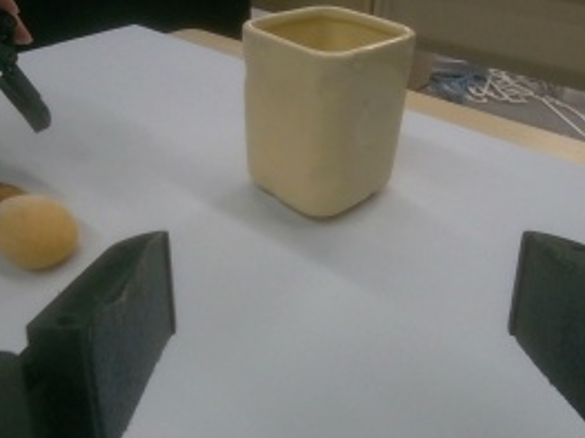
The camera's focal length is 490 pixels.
Can u tell how long the cup at (328, 54) is
Answer in inches. Tell me briefly.
Based on the photo, the length of the cup at (328, 54) is estimated at 5.4 inches.
Planning a pinch grasp on the cup at (328, 54): how wide is it, in inches? Tell me briefly.
The real width of the cup at (328, 54) is roughly 3.8 inches.
Could you tell me how far apart the makeup brush at (32, 221) and the cup at (328, 54) really are, in inches? Tell me briefly.
As the crow flies, the makeup brush at (32, 221) to the cup at (328, 54) is 7.1 inches.
